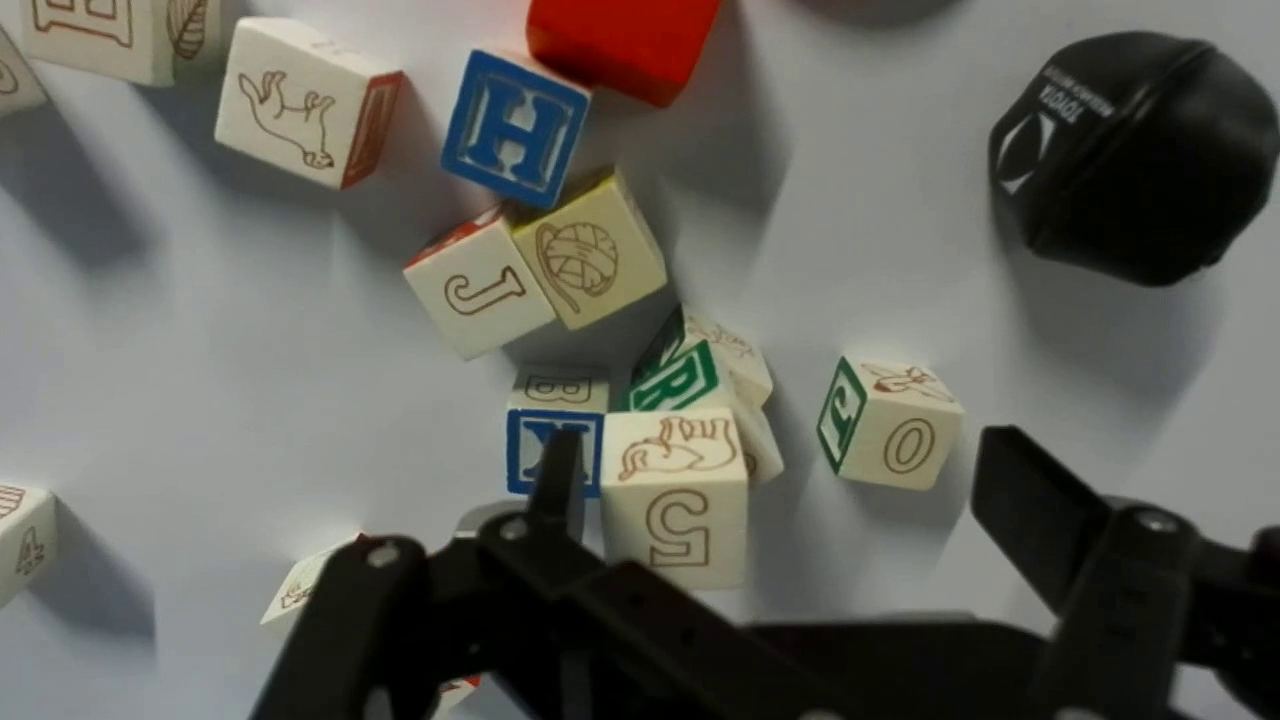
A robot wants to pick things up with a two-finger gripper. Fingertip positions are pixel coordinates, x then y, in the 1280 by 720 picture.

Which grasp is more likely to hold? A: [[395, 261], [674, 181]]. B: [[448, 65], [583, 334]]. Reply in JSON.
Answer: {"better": "A", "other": "blocked"}

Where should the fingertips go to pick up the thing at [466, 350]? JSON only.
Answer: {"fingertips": [[397, 270], [654, 146]]}

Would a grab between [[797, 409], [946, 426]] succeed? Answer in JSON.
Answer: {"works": true}

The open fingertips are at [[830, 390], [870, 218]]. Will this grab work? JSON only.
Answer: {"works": false, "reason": "finger_hits_object"}

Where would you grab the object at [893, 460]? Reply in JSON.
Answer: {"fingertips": [[846, 484], [896, 316]]}

